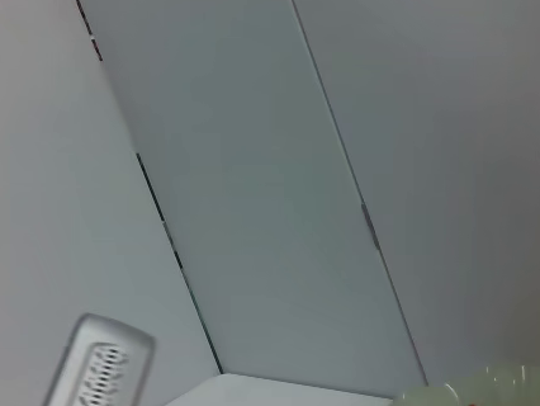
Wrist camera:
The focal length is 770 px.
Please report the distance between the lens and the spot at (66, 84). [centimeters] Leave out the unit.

99.6

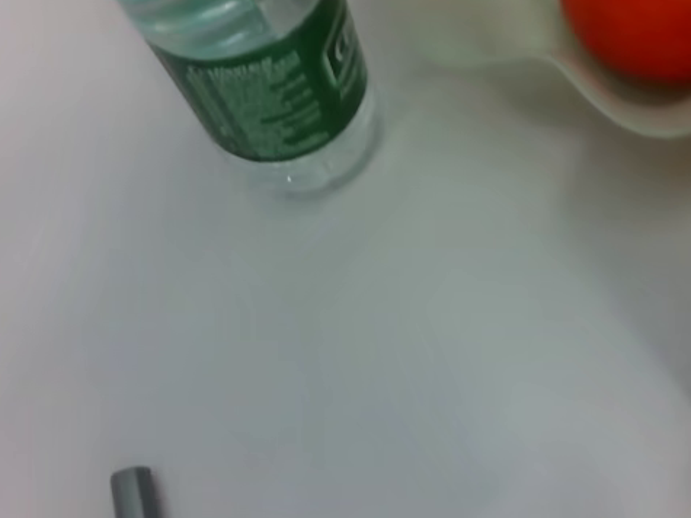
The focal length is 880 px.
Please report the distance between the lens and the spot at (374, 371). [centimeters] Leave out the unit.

28.0

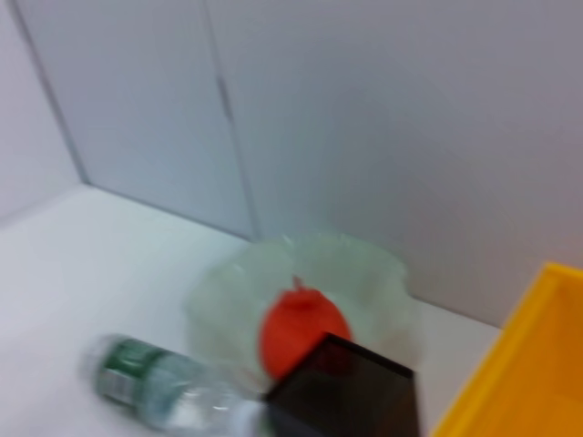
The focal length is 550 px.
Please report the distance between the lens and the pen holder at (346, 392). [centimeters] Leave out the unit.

36.0

